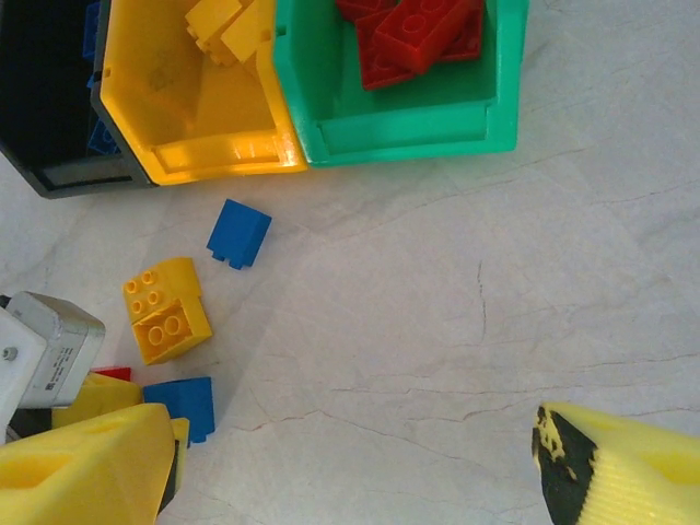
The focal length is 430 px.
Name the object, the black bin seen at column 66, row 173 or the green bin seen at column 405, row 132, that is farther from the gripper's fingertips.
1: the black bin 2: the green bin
1

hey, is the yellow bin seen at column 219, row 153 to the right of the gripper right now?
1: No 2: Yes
1

